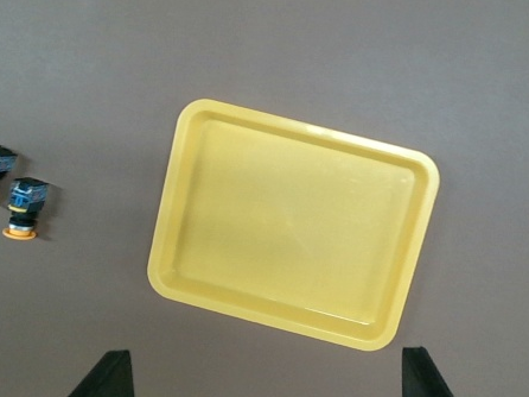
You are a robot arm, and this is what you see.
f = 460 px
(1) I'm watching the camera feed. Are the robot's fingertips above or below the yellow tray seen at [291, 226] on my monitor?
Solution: below
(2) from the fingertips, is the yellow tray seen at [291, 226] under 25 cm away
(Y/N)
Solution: N
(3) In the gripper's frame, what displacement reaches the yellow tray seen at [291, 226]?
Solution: 0.6 cm to the right / 4.0 cm down / 44.1 cm forward
